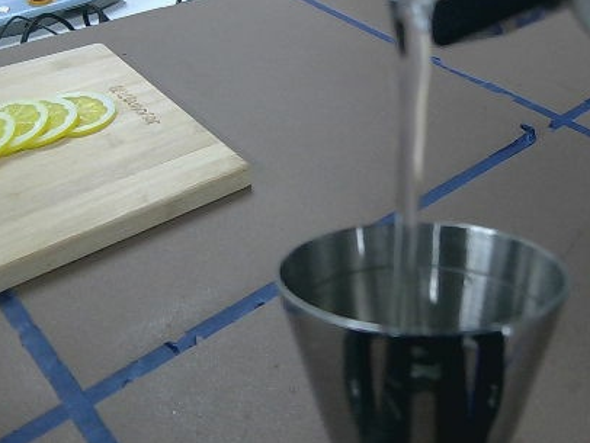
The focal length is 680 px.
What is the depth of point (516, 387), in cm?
10.3
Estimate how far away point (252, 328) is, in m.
0.35
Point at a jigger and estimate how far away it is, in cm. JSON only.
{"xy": [422, 389], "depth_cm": 9.7}
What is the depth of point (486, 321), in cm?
12.6
